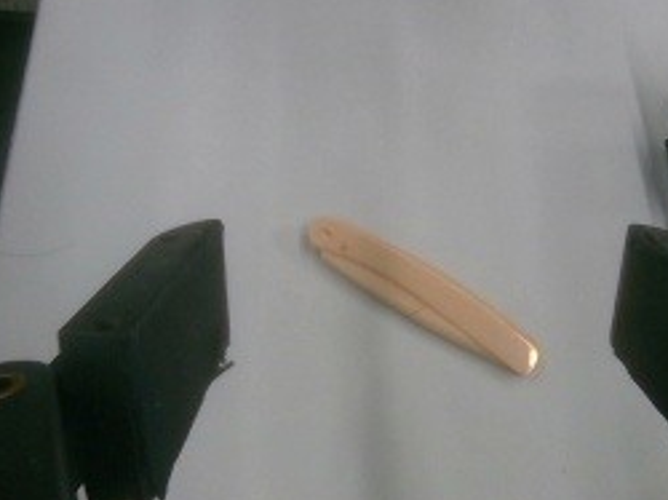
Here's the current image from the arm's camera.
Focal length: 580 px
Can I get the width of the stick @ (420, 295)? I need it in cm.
1.6 centimetres.
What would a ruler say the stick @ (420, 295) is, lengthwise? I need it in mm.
81 millimetres.
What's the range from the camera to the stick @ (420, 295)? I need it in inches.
6.9 inches.
